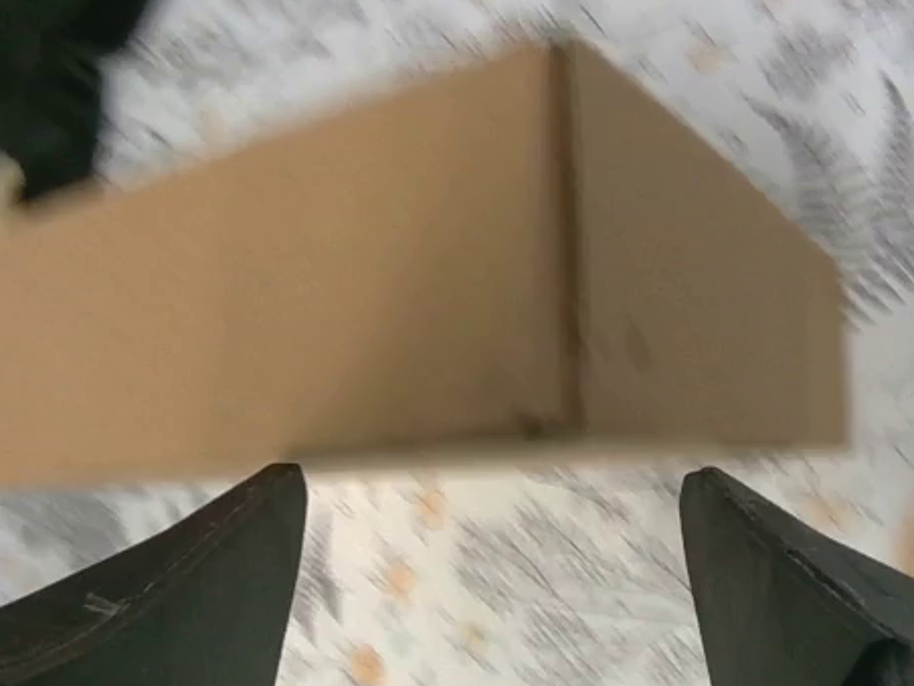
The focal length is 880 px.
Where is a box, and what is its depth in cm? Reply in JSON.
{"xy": [480, 272], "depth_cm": 12.4}
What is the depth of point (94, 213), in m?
0.182
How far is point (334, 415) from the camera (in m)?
0.137
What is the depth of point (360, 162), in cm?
14.0
